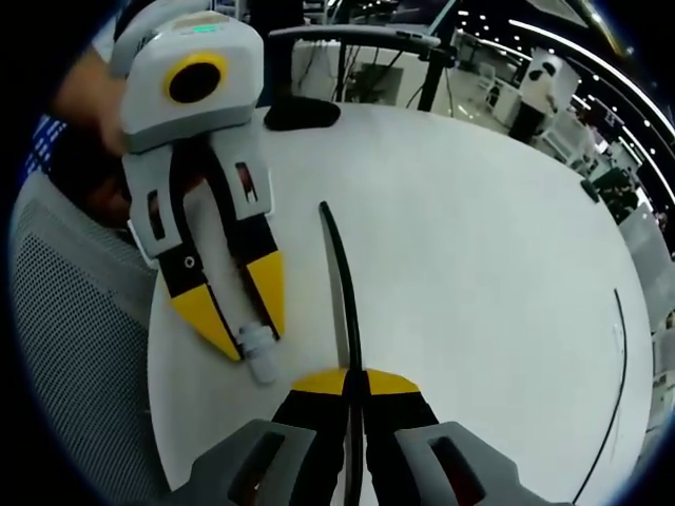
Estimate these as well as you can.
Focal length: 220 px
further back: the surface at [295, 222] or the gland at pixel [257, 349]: the surface at [295, 222]
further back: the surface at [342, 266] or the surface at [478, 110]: the surface at [478, 110]
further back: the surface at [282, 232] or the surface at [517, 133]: the surface at [517, 133]
